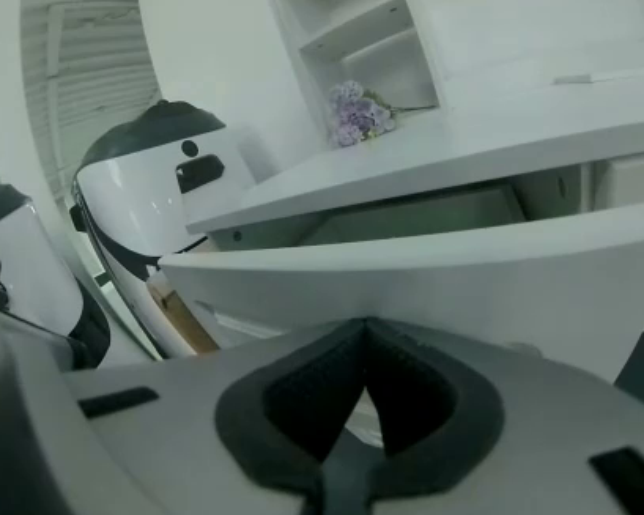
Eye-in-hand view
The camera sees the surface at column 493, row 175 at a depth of 3.5 in.
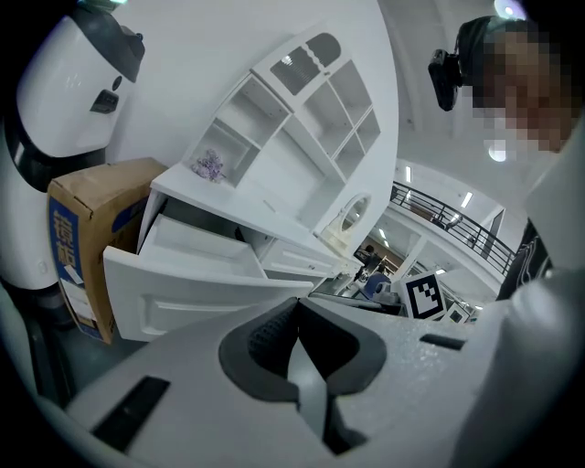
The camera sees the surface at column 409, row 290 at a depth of 5.3 in.
